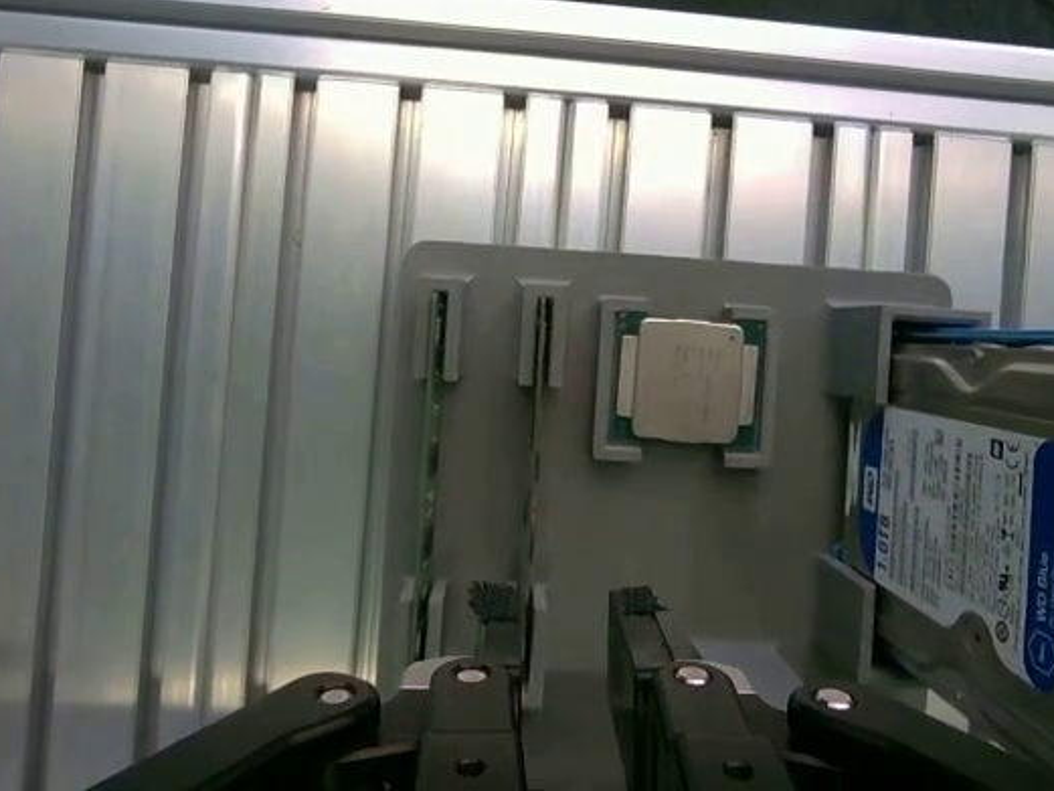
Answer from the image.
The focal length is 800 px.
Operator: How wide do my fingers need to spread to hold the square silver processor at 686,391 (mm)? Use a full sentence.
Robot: A gripper closing on the square silver processor at 686,391 needs an opening of about 39mm.
